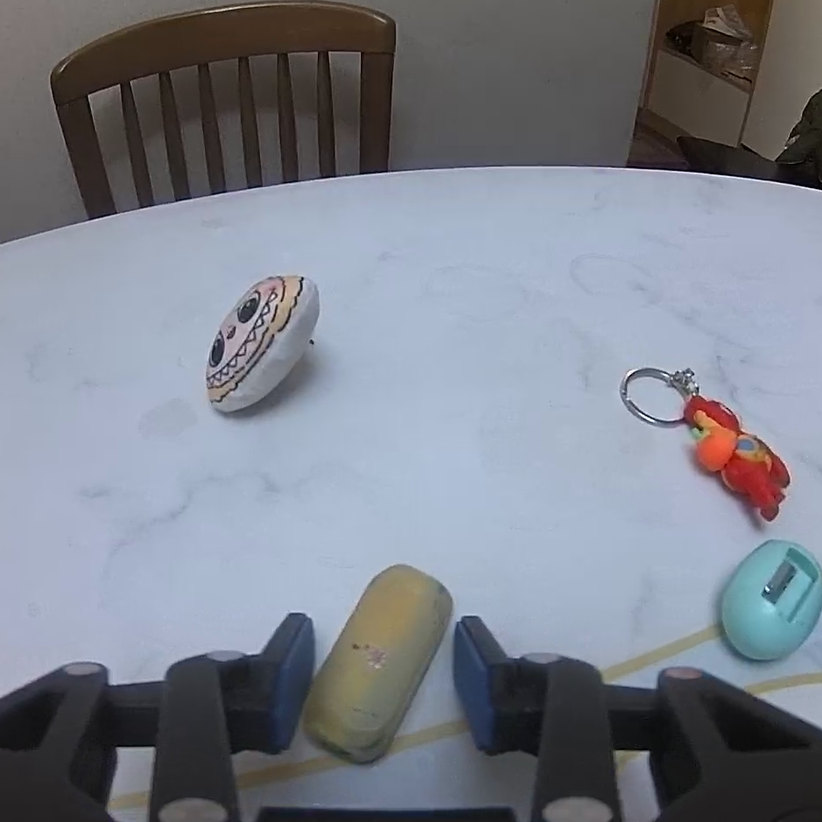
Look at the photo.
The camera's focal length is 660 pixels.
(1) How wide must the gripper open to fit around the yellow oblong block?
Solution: 2.4 cm
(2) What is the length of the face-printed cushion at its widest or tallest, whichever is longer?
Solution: 5.6 cm
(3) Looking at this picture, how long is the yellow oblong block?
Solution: 5.2 cm
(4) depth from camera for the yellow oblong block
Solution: 15.6 cm
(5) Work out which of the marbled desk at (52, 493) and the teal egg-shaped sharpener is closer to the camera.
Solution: The teal egg-shaped sharpener
